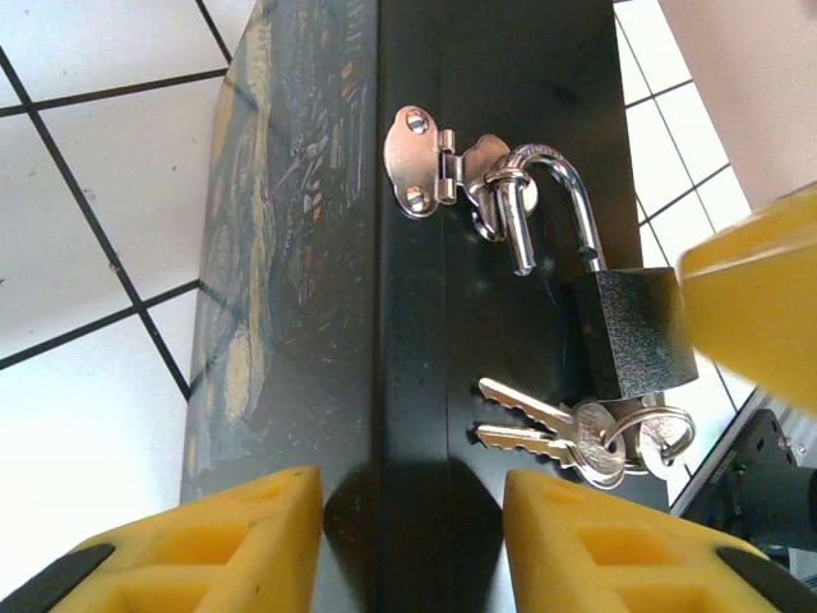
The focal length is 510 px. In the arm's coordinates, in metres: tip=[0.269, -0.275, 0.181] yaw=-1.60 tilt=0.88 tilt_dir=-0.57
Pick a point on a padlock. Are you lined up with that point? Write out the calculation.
Padlock: at (640, 356)
Where the gripper would land if lowered vertically: (413, 493)
Error right in the picture ~ 0.045 m
Error up in the picture ~ 0.027 m
Picture right, in the arm's axes = (cos(yaw), sin(yaw)) = (cos(-1.60), sin(-1.60)) = (-0.029, -1.000)
Picture up, in the arm's axes = (-sin(yaw), cos(yaw)) = (1.000, -0.029)
Move = error right * picture right + error up * picture up = 0.045 * (-0.029, -1.000) + 0.027 * (1.000, -0.029) = (0.026, -0.046) m
Target = tip + move = (0.269, -0.275) + (0.026, -0.046) = (0.295, -0.321) m
Distance to move = sqrt(0.026**2 + (-0.046)**2) = 0.053 m
Lined up (within 0.02 m)? 0.053 >= 0.02, so no
